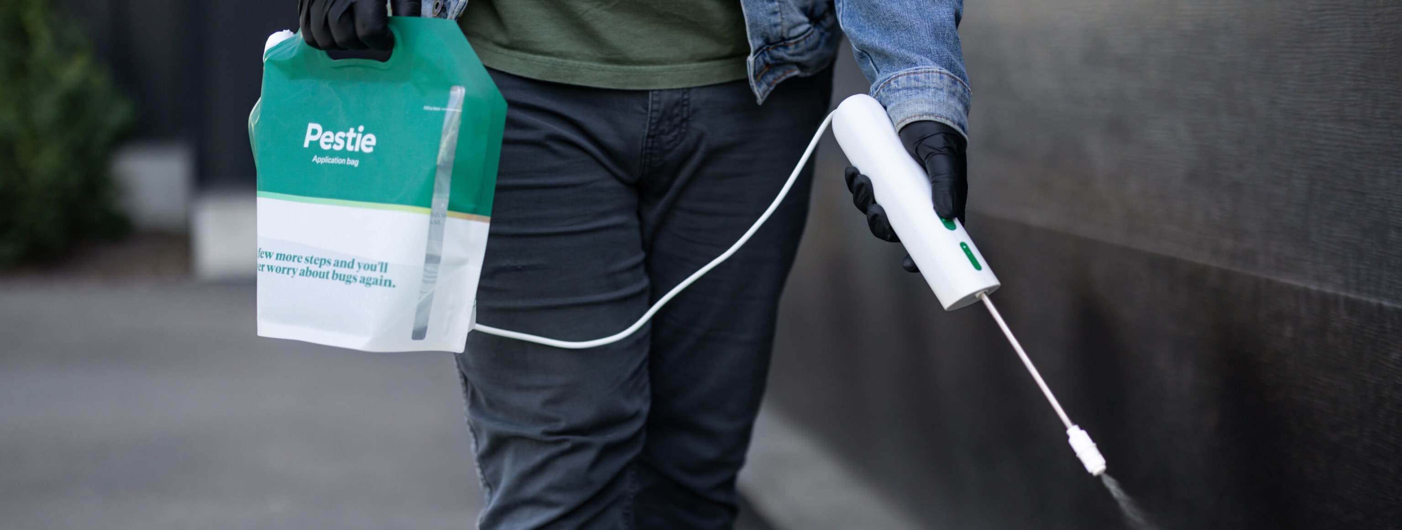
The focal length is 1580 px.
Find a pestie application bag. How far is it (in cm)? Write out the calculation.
Location: (374, 191)
Edge pixels: (355, 348), (394, 17)
Apparent size = sqrt((394 - 355)^2 + (348 - 17)^2) = 333 px
Real size: about 32.6 cm
Distance from the camera = focal length * real size / apparent size = 1580 * 32.6 / 333 = 154.7 cm
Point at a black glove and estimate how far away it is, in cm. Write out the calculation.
Location: (938, 170)
Edge pixels: (868, 227), (962, 136)
Apparent size = sqrt((962 - 868)^2 + (227 - 136)^2) = 131 px
Real size: about 12.7 cm
Distance from the camera = focal length * real size / apparent size = 1580 * 12.7 / 131 = 153.2 cm
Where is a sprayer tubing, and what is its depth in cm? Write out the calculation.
Location: (687, 282)
Edge pixels: (485, 333), (830, 122)
Apparent size = sqrt((830 - 485)^2 + (333 - 122)^2) = 404 px
Real size: about 42.9 cm
Distance from the camera = focal length * real size / apparent size = 1580 * 42.9 / 404 = 167.8 cm
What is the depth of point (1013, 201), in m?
2.076
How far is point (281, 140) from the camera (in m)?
1.577
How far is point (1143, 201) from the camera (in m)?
1.777
